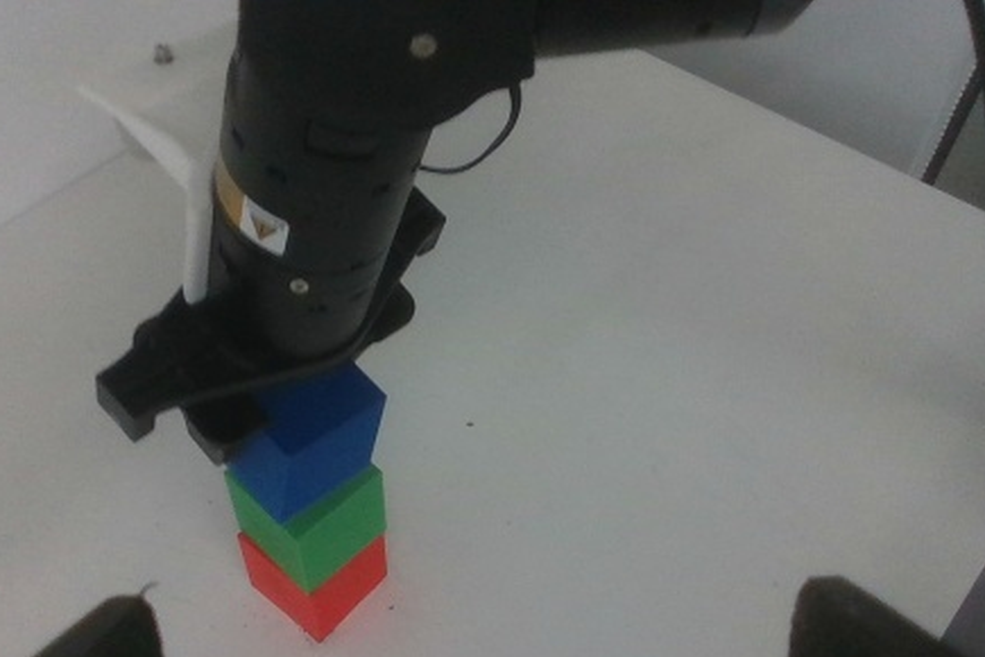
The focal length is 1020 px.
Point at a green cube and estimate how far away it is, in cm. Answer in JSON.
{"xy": [318, 540], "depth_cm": 44.5}
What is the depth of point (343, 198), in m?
0.26
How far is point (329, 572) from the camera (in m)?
0.47
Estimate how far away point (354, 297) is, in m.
0.31
